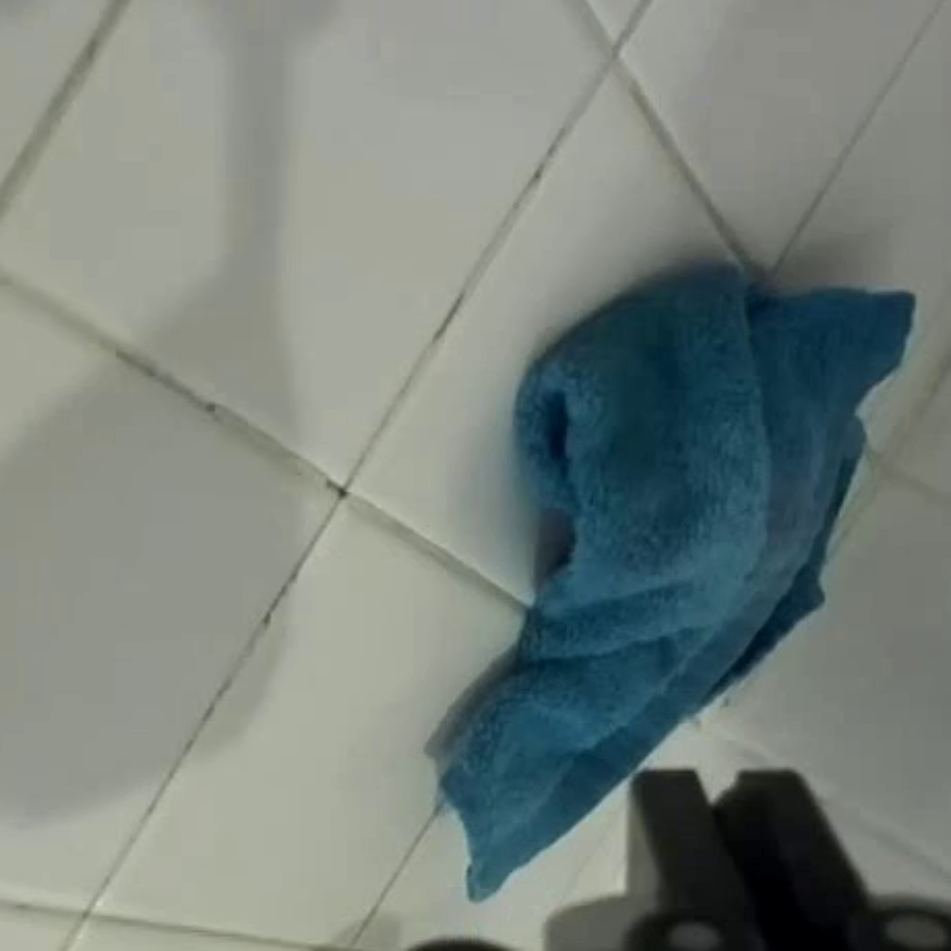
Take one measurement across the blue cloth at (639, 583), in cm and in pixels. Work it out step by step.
Physical size ≈ 16.6 cm
Endpoints: (553, 847), (745, 266)
Apparent size = √((745 − 553)² + (847 − 266)²) = 612 px
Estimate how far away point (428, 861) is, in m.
0.450
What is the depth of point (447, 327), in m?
0.336
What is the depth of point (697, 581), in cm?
38.8
